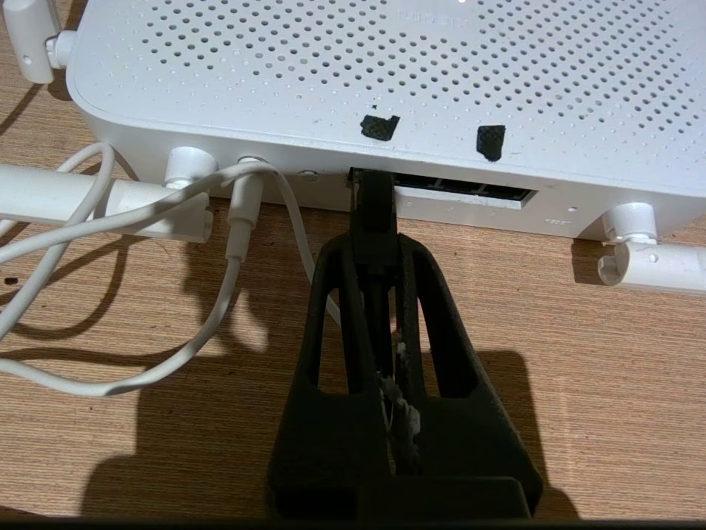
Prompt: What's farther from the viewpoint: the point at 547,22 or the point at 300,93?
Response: The point at 547,22.

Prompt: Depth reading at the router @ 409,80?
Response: 13.4 cm.

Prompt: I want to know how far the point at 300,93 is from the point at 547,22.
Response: 8.3 cm.

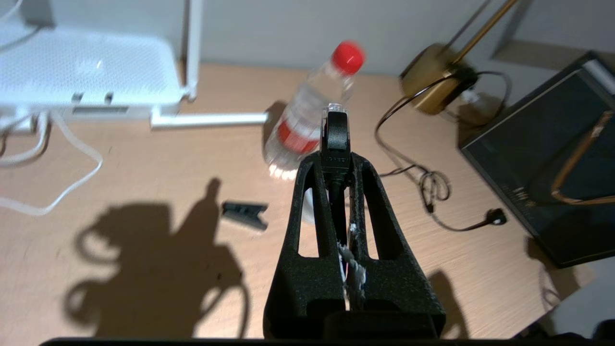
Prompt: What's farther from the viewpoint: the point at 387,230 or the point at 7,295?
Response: The point at 7,295.

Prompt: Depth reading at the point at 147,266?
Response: 34.4 cm.

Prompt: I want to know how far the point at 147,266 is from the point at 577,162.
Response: 71.2 cm.

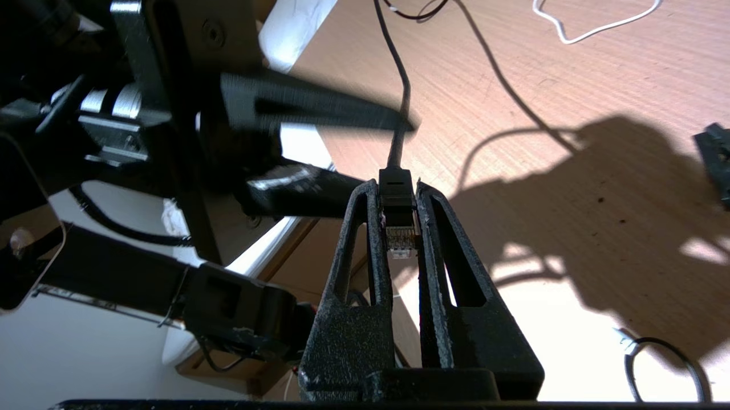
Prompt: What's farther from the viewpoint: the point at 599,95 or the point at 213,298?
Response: The point at 213,298.

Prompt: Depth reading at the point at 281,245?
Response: 115.7 cm.

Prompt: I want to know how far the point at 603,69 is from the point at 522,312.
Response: 22.5 cm.

